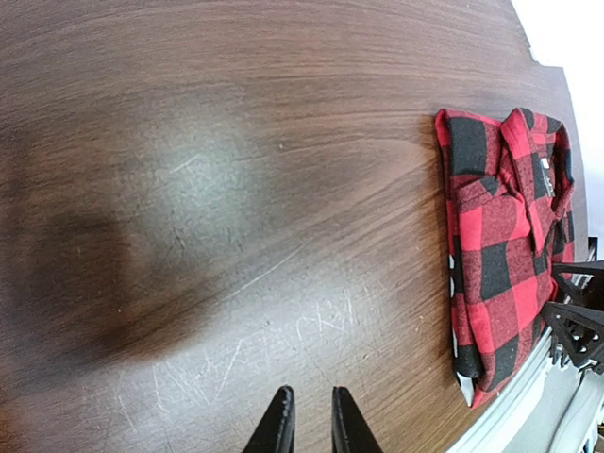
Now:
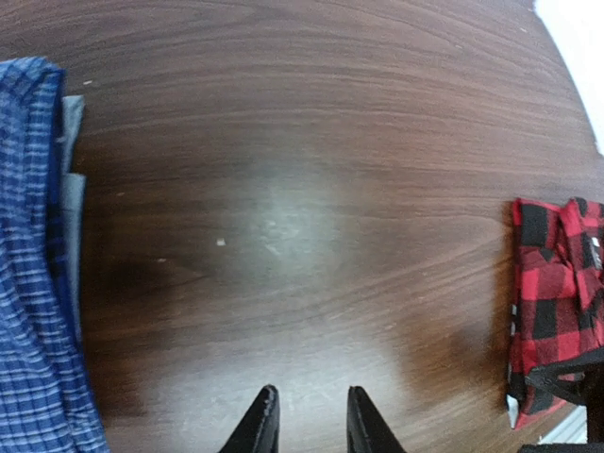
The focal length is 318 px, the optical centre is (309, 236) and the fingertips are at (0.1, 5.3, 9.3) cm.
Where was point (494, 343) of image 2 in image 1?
[432, 306]
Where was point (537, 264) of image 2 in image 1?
[480, 201]
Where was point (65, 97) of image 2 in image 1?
out of view
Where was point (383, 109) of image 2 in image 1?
out of view
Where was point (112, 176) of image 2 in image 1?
out of view
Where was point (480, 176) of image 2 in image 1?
[394, 82]
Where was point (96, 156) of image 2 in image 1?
out of view
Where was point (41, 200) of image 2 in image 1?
out of view
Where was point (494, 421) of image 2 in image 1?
[442, 397]
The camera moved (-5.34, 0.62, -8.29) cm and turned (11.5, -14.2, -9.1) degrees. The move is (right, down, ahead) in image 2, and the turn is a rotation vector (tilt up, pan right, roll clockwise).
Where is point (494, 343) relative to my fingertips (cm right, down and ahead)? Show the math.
In image 1: (432, 306)
Lens distortion: too large to triangulate
Depth ≈ 24.4 cm
Right of the camera ≈ 16.8 cm
Down from the camera ≈ 9.7 cm
Offset = (right, down, depth) - fingertips = (16.8, 9.7, 24.4) - (0.1, 5.3, 9.3) = (16.7, 4.4, 15.1) cm
Between the fingers? no
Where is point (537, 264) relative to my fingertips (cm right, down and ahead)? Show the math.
In image 1: (480, 201)
Lens distortion: too large to triangulate
Depth ≈ 23.2 cm
Right of the camera ≈ 20.2 cm
Down from the camera ≈ 2.5 cm
Offset = (right, down, depth) - fingertips = (20.2, 2.5, 23.2) - (0.1, 5.3, 9.3) = (20.1, -2.8, 13.9) cm
Between the fingers? no
